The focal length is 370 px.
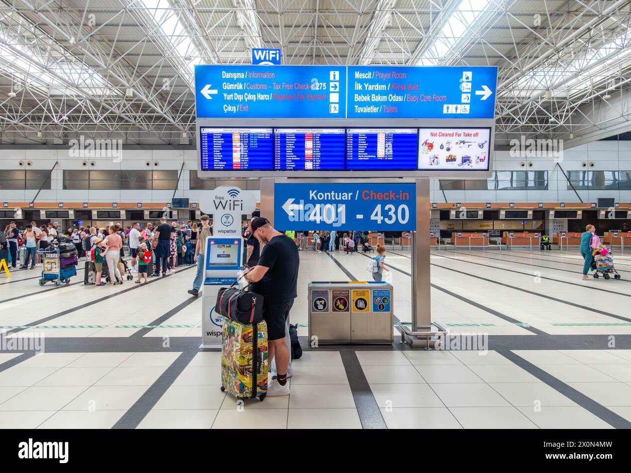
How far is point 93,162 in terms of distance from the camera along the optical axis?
26441 millimetres

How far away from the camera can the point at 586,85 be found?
18.9 metres

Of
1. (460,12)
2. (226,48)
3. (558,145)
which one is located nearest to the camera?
(460,12)

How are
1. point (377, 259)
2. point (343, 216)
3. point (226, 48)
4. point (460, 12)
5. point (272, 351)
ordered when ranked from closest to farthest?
point (272, 351), point (343, 216), point (377, 259), point (460, 12), point (226, 48)

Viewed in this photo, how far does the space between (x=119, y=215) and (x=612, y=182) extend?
115ft

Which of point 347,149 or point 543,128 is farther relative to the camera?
point 543,128

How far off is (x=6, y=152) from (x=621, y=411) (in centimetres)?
3433

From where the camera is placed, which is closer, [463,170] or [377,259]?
[463,170]

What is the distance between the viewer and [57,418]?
9.86 feet

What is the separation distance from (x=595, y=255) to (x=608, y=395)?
31.0ft

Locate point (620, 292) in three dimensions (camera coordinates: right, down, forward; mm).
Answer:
(7280, 1328, 8873)

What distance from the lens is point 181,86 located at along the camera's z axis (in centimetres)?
2067

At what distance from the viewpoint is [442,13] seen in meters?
12.3

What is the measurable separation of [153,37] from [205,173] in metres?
11.6

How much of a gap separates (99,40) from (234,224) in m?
14.4

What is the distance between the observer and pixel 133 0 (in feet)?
36.6

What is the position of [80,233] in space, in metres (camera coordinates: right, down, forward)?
(-11.00, -0.13, 17.43)

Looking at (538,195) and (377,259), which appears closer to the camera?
(377,259)

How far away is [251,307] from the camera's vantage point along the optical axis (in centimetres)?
323

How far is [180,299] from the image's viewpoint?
803cm

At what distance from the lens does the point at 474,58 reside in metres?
17.4

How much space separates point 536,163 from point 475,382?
28.6m

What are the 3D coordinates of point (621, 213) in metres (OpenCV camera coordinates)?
(21.43, -1.61, 26.03)
